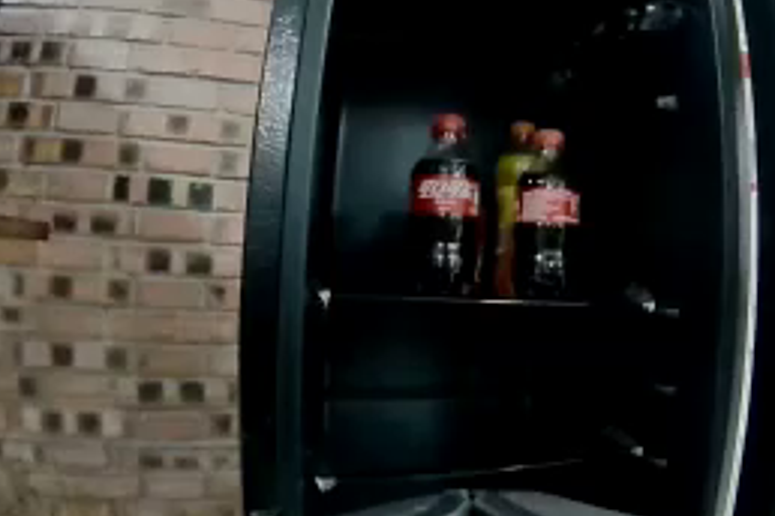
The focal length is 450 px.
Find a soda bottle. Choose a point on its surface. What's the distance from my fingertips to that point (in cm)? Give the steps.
Where the fingertips would meet: pixel (487, 474), depth ≈ 11.0 cm
Soda bottle: pixel (548, 202), depth ≈ 40.0 cm
Ahead = object depth - fingertip depth = 40.0 - 11.0 = 29.0 cm
Right of the fingertips ≈ 7.5 cm
Down from the fingertips ≈ -11.1 cm
Straight-line distance = sqrt(ahead^2 + right^2 + down^2) = sqrt(29.0^2 + 7.5^2 + (-11.1)^2) = 31.9 cm
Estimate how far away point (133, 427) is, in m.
0.699
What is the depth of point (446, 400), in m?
0.599
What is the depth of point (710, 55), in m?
0.345
